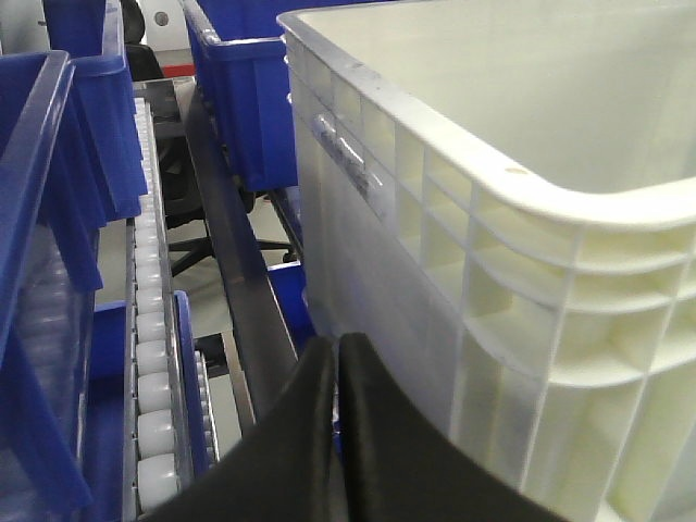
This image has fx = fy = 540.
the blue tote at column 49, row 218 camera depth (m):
0.375
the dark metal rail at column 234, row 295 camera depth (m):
0.430
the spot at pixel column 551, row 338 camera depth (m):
0.138
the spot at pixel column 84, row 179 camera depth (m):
0.474
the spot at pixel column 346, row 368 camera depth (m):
0.101
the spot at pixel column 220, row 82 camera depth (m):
0.571
